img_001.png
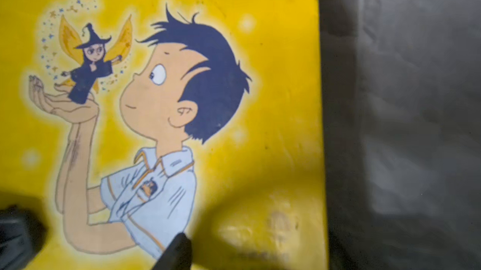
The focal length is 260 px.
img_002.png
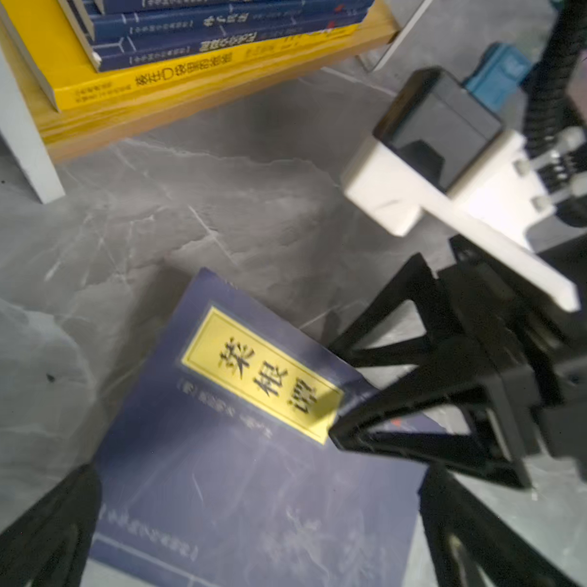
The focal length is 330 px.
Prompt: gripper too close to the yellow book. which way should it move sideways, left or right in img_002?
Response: right

